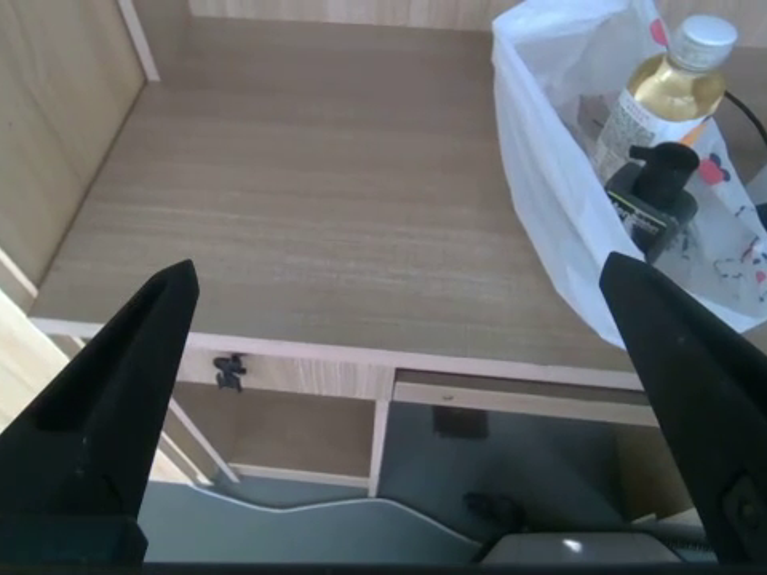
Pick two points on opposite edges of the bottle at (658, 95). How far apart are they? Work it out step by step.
Physical size ≈ 6.0 cm
Edge pixels: (633, 77), (697, 125)
Apparent size = √((697 - 633)² + (125 - 77)²) = 80 px
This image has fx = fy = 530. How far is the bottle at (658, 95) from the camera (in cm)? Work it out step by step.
Depth = focal length · physical size / apparent size = 530 · 6.0 / 80 = 39.8 cm
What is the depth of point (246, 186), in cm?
51.7
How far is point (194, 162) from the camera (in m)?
0.54
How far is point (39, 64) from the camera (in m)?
0.43
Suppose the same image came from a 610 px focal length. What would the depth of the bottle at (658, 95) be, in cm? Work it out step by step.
Depth = focal length · physical size / apparent size = 610 · 6.0 / 80 = 45.8 cm
